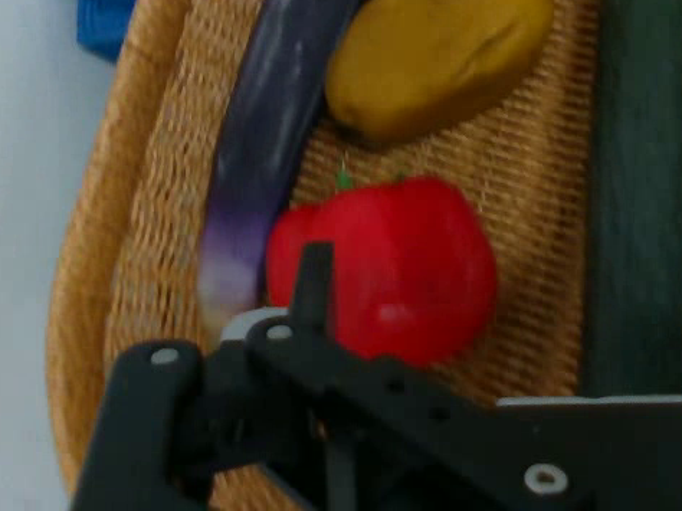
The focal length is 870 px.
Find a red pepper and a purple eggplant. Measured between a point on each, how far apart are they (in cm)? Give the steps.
Red pepper: at (387, 265), depth ≈ 30.2 cm
Purple eggplant: at (289, 95), depth ≈ 35.5 cm
Difference in the image plane ≈ 7.5 cm
Depth difference = 35.5 - 30.2 = 5.3 cm
Distance = sqrt(difference in the image plane^2 + depth difference^2) = sqrt(7.5^2 + 5.3^2) = 9.2 cm
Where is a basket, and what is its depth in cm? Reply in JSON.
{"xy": [138, 251], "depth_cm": 34.7}
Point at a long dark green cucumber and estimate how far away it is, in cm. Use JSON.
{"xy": [648, 108], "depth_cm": 28.5}
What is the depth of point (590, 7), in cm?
34.7
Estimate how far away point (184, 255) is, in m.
0.357
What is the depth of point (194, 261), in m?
0.358
